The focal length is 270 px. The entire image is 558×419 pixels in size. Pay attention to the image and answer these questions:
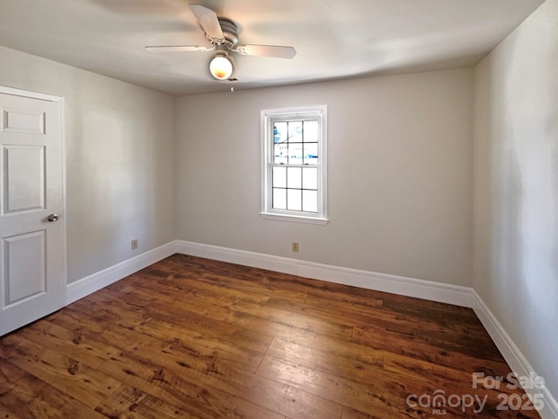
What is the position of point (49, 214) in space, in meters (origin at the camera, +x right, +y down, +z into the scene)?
(-2.20, 0.05, 2.58)

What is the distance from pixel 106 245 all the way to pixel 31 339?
3.91 feet

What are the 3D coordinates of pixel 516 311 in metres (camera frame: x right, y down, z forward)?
(1.67, 0.72, 1.91)

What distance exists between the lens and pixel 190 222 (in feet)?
13.7

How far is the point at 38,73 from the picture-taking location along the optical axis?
95.8 inches

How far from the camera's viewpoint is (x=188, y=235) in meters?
4.20

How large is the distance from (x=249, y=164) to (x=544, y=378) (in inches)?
129

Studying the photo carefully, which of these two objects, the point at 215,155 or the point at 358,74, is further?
the point at 215,155

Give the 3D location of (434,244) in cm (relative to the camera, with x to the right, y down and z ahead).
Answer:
(165, 37, 288)

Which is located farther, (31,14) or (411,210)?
(411,210)

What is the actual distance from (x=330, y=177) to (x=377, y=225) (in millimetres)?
781

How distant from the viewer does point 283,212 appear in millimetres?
3662

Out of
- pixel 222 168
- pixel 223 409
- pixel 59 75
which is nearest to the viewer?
pixel 223 409

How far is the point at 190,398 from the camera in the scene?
1674mm

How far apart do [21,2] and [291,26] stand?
1.64 m

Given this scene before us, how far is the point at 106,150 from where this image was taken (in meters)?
3.13

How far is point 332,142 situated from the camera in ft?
10.5

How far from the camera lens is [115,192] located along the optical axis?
10.8 ft

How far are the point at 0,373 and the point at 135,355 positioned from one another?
849 millimetres

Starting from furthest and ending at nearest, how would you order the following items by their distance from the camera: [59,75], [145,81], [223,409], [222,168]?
[222,168], [145,81], [59,75], [223,409]

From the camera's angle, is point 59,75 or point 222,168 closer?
point 59,75

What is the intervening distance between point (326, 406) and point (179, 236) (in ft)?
10.9

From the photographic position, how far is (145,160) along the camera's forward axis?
3672 mm
